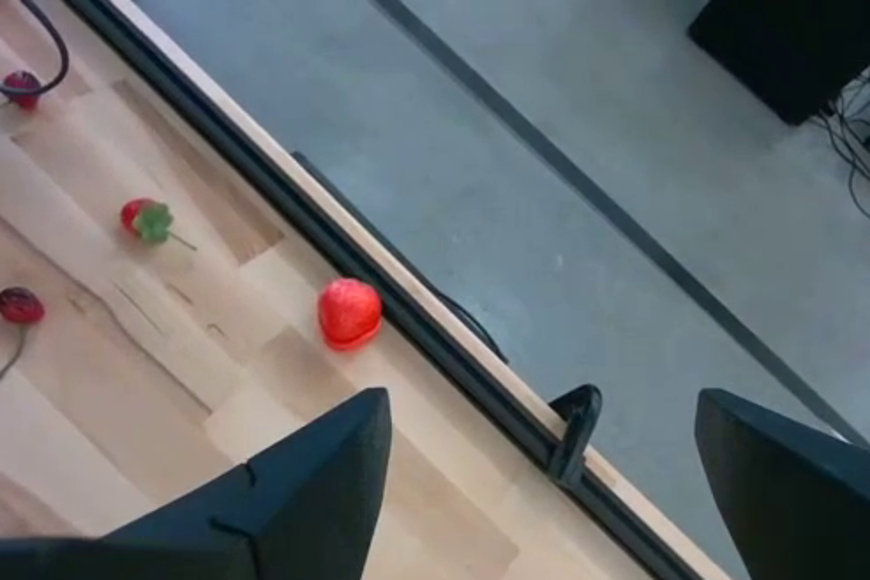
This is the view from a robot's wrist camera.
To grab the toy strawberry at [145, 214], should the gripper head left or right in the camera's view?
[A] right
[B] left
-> [B] left
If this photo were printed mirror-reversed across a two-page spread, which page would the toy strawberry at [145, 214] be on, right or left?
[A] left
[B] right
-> [B] right
